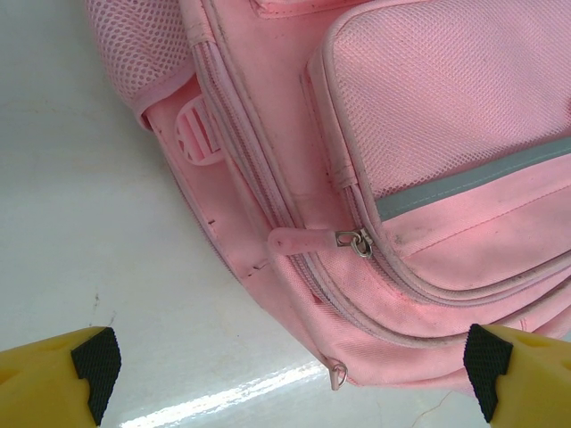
Input: Does the gap between the lens and the spot at column 493, row 48 exceed 0.08 meters? Yes or no?
Output: yes
Input: Does the gap between the lens and the spot at column 95, row 281 exceed 0.5 meters? Yes or no?
Output: no
Input: Does the gap between the lens and the table at column 222, row 400 exceed 0.5 meters? Yes or no?
Output: no
Input: Does the gap between the lens and the spot at column 436, row 26 exceed 0.3 meters? Yes or no?
Output: no
Input: Does the gap between the lens and the spot at column 66, row 345 exceed 0.1 meters? Yes or no?
Output: no
Input: Does the gap between the lens and the spot at column 450, row 380 exceed 0.1 meters? Yes or no?
Output: yes
Input: What is the Euclidean distance between the spot at column 383, row 171 and the table at column 222, row 400? I need it in m. Just the number.
Output: 0.190
Input: In this picture, how far from the camera is the spot at column 383, row 171? I need it in m. Just the number.
Output: 0.154
